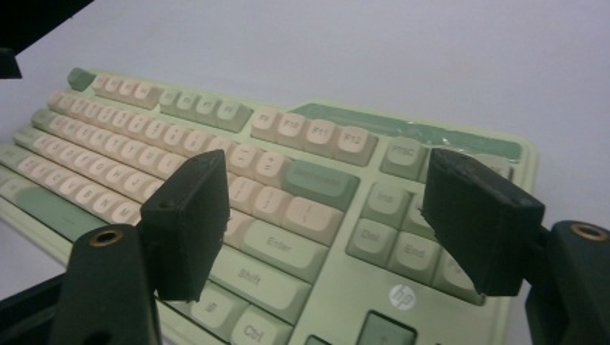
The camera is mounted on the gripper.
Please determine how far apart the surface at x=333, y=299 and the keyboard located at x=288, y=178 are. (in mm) approximately 62 mm
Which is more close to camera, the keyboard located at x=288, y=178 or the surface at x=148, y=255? the surface at x=148, y=255
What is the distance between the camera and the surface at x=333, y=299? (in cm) approximately 13 cm
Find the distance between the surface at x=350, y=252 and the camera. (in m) approximately 0.14 m
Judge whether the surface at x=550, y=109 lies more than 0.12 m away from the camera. yes
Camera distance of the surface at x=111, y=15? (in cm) approximately 44 cm
